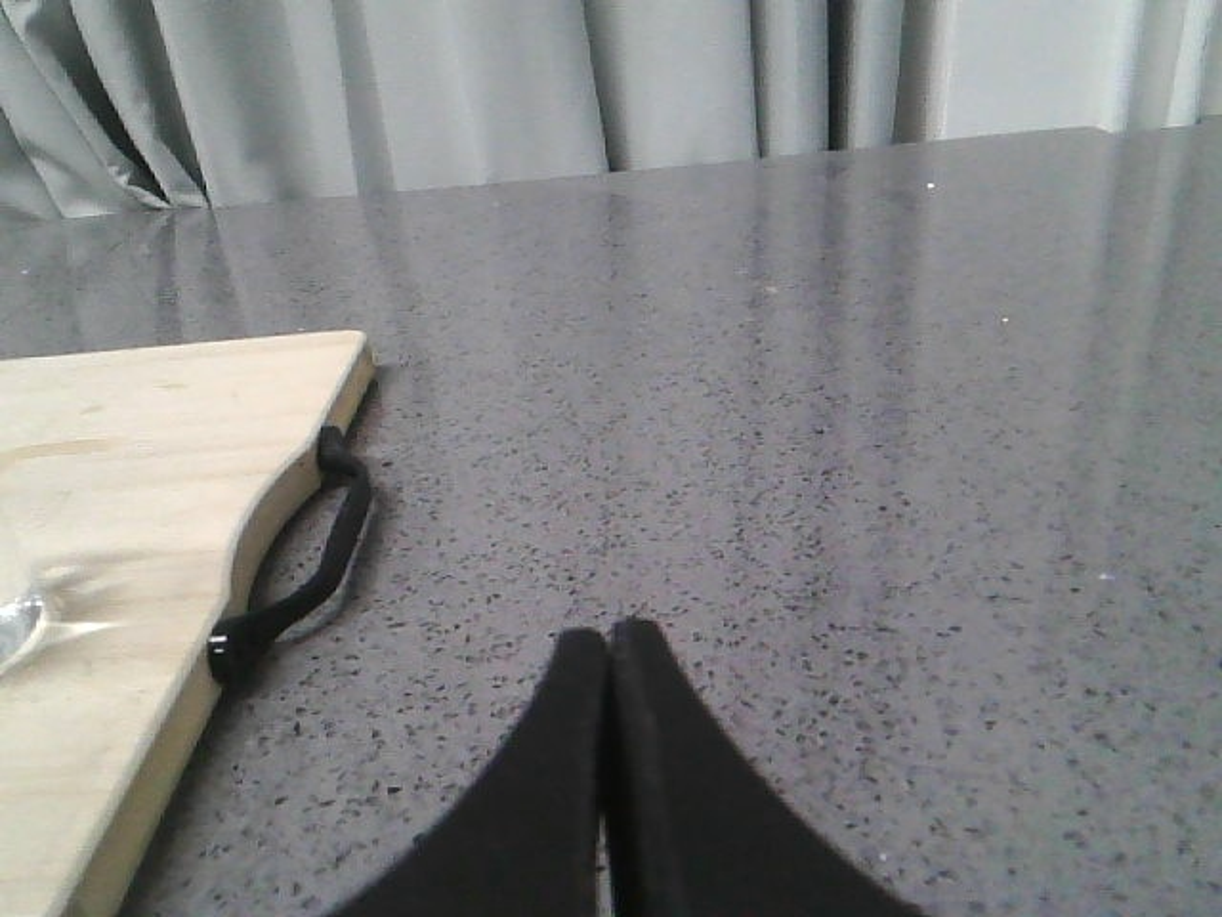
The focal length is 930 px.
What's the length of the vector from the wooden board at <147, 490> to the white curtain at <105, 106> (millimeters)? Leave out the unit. 496
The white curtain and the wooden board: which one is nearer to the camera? wooden board
